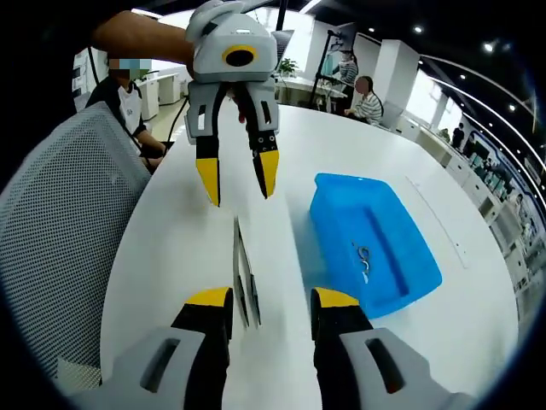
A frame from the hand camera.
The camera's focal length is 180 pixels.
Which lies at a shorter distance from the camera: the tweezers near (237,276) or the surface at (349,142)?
tweezers near (237,276)
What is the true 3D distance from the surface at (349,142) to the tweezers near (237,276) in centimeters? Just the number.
47.2
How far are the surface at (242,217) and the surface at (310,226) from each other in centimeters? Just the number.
8.3
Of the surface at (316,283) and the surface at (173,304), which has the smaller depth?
surface at (173,304)
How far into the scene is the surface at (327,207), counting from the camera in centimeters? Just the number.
18.1
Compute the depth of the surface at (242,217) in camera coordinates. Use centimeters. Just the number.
21.2
